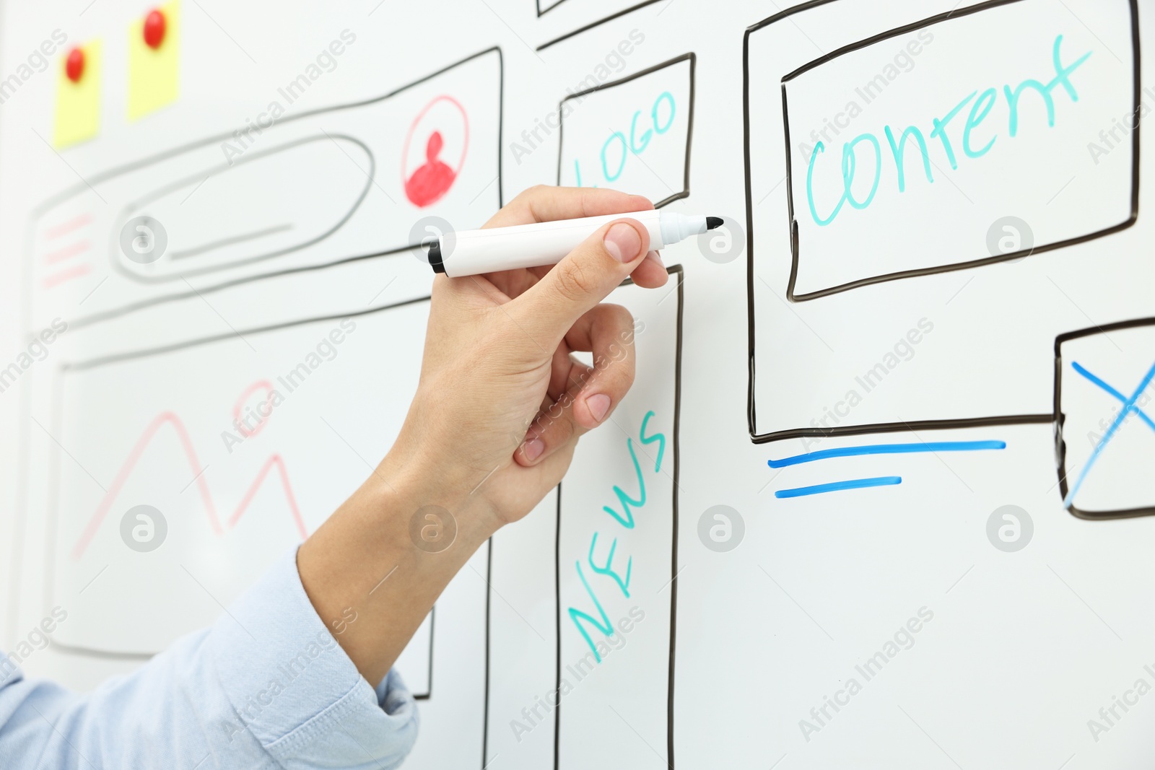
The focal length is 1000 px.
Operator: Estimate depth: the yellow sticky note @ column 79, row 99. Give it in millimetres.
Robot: 699
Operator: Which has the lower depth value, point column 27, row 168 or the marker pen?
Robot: marker pen
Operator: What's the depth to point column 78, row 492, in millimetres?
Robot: 650
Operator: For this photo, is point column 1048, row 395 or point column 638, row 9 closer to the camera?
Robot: point column 1048, row 395
